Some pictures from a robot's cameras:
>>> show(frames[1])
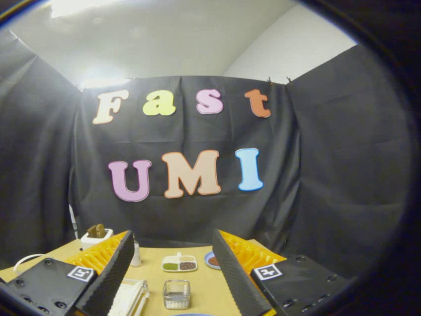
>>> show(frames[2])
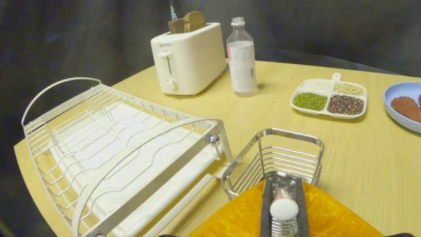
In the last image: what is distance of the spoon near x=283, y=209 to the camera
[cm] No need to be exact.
10

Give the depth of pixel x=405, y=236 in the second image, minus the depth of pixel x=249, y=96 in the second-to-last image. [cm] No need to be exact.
-114

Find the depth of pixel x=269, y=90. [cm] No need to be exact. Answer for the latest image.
51

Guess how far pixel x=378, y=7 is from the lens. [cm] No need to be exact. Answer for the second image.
45

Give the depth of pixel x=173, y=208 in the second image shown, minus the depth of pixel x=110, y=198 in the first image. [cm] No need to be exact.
-58

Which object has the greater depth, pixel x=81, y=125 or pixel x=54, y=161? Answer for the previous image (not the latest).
pixel x=81, y=125

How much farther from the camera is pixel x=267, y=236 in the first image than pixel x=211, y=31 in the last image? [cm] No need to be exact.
35

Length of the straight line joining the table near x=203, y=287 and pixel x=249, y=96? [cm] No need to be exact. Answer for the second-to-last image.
137

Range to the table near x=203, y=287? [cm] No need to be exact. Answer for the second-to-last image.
40

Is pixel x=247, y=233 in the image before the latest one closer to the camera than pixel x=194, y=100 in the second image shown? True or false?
false

